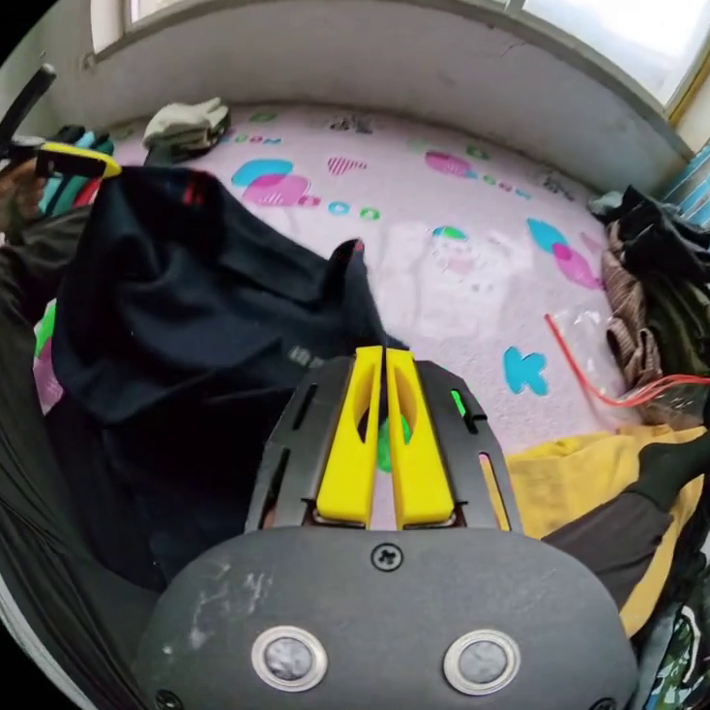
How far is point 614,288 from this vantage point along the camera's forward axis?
0.485 metres

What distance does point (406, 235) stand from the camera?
0.514 metres

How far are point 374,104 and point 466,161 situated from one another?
44.4 cm

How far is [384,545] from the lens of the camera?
1.90 inches

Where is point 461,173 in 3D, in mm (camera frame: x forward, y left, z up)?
(647, -299, 529)

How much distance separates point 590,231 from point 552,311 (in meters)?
0.517

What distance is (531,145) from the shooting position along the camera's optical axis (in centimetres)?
74.7

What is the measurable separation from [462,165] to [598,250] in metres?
0.514

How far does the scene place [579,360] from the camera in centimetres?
43.5

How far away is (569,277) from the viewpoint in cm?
52.7

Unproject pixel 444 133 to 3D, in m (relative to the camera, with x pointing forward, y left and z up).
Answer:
(0.763, -0.305, 0.809)

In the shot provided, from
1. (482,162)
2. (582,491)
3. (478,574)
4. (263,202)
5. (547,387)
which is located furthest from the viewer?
(482,162)

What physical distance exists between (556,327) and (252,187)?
74.9 cm

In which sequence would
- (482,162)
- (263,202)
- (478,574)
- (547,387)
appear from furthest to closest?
(482,162)
(263,202)
(547,387)
(478,574)

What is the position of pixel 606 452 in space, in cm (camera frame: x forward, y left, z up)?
(31.2, -41.0, -16.9)

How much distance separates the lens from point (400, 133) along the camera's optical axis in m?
0.720

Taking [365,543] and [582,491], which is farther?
[582,491]

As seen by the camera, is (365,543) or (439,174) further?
(439,174)

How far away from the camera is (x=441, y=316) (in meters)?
0.445

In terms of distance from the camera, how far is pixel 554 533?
250 mm

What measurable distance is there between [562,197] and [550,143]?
29.1cm

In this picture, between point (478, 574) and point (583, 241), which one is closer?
point (478, 574)

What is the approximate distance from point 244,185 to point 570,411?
0.853m
